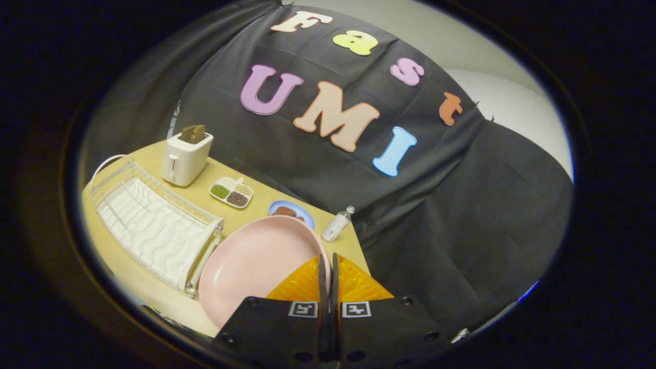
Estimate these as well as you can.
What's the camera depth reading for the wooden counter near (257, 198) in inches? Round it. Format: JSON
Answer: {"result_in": 26}
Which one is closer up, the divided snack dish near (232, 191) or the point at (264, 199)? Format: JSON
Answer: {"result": "divided snack dish near (232, 191)"}
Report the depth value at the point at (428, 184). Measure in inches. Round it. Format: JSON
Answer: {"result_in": 36}
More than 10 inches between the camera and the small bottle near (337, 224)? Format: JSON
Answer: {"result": true}
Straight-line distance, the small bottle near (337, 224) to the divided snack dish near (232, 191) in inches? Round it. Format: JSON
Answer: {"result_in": 18}
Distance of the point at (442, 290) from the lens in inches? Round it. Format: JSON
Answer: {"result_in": 22}
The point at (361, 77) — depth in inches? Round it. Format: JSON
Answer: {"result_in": 25}
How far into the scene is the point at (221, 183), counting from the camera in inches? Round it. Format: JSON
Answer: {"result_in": 23}
